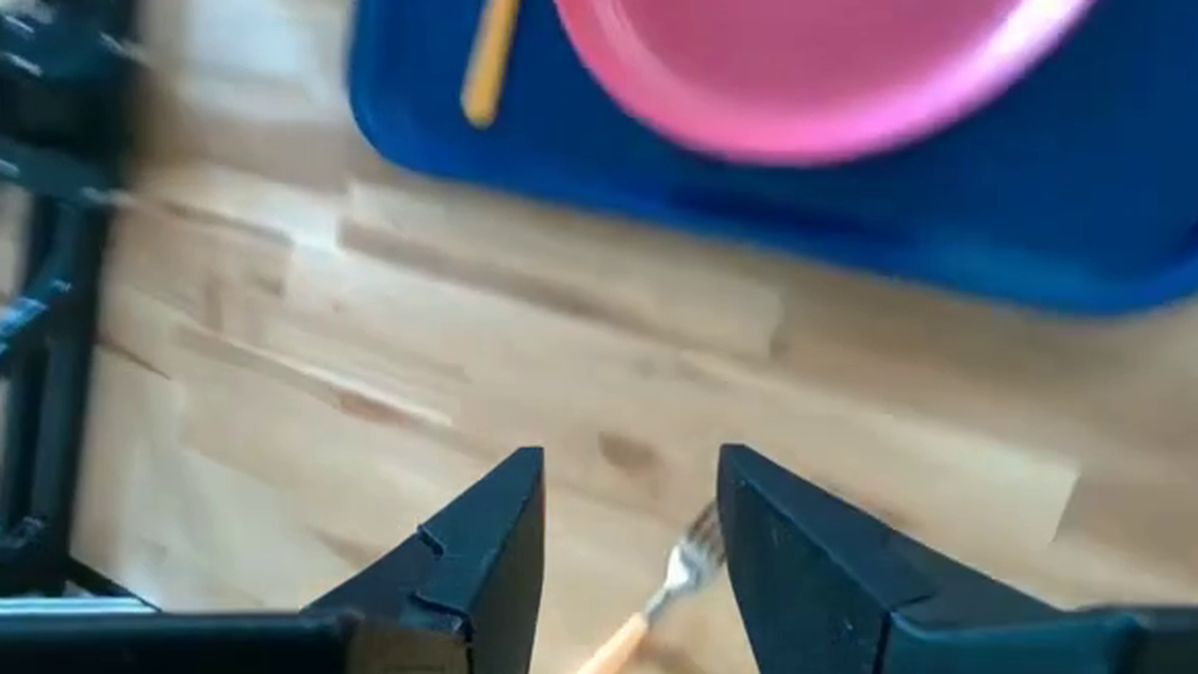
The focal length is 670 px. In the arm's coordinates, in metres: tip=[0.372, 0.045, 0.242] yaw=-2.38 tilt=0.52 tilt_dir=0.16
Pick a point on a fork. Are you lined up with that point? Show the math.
Fork: at (629, 629)
Where the gripper would land: (812, 363)
Offset right in the image: about -0.094 m
Offset up in the image: about -0.156 m
Image right, in the arm's axes = (cos(yaw), sin(yaw)) = (cos(-2.38), sin(-2.38)) = (-0.724, -0.690)
Image up, in the arm's axes = (-sin(yaw), cos(yaw)) = (0.690, -0.724)
Move = offset right * image right + offset up * image up = -0.094 * (-0.724, -0.690) + (-0.156) * (0.690, -0.724) = (-0.040, 0.178) m
New position = tip + move = (0.372, 0.045) + (-0.040, 0.178) = (0.332, 0.223) m
Distance to move = sqrt((-0.040)^2 + 0.178^2) = 0.182 m
Lined up (within 0.02 m)? 0.182 >= 0.02, so no
